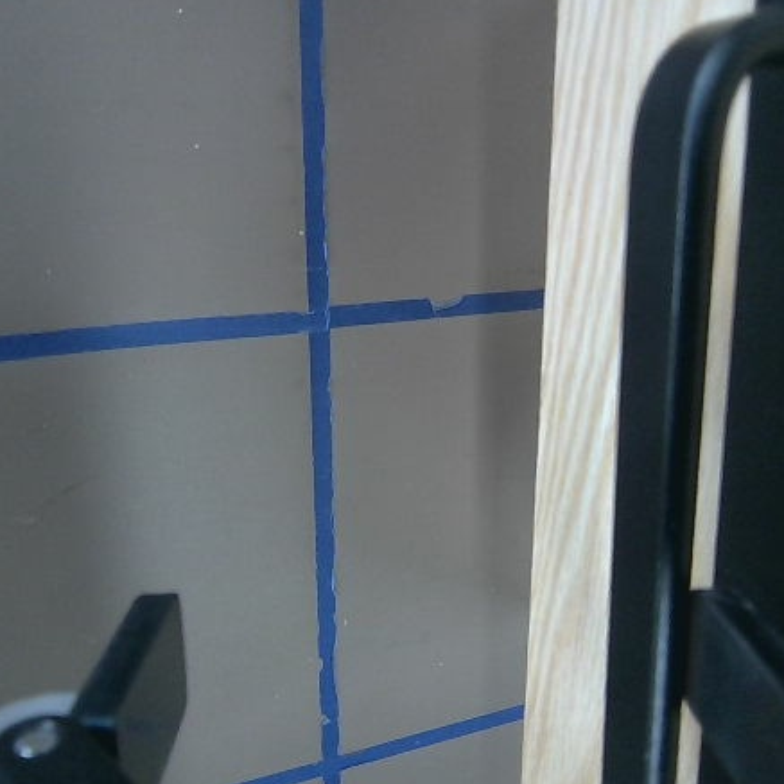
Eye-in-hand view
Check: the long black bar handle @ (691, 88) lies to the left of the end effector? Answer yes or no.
no
